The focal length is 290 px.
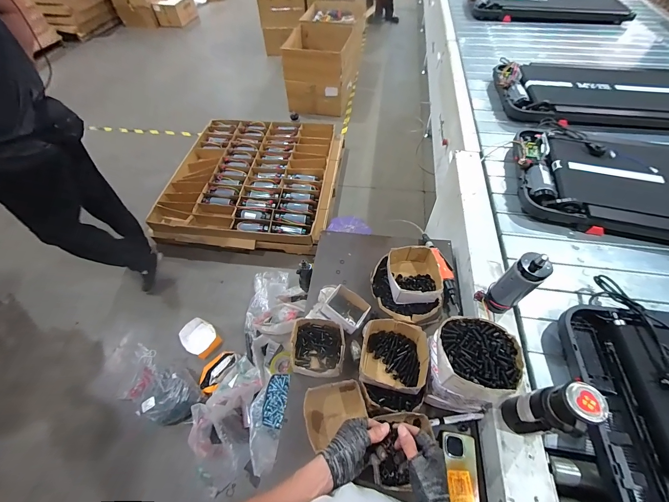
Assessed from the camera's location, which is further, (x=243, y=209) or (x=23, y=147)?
(x=243, y=209)

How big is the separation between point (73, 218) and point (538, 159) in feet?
6.246

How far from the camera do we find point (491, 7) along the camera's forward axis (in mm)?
1981

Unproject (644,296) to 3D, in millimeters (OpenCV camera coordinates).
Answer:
(953, 140, 882)

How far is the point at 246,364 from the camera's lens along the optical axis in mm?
1341

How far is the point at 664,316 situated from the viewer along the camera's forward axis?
2.581 feet

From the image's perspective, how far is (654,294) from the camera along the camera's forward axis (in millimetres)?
875

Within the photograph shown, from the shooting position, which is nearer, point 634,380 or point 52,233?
point 634,380

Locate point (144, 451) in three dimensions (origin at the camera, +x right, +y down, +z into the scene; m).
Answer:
(-0.843, 0.889, 1.274)

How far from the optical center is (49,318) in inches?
59.64

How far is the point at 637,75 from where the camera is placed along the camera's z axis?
1.404 metres

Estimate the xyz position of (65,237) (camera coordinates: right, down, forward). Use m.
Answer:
(-1.144, -0.057, 1.221)

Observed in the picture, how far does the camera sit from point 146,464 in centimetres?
124.9

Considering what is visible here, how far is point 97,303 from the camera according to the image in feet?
5.200

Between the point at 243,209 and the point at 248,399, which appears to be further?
the point at 243,209

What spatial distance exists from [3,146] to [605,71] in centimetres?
262.2

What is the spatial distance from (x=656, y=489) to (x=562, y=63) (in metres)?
1.847

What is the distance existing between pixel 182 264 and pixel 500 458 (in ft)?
5.434

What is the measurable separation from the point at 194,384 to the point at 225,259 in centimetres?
70.3

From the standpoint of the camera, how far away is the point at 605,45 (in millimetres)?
1893

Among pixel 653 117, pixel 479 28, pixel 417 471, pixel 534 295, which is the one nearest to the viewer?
pixel 417 471

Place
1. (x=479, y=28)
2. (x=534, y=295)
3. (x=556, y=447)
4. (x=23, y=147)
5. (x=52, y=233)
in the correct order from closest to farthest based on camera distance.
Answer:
1. (x=556, y=447)
2. (x=534, y=295)
3. (x=23, y=147)
4. (x=52, y=233)
5. (x=479, y=28)

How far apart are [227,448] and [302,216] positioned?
45.62 inches
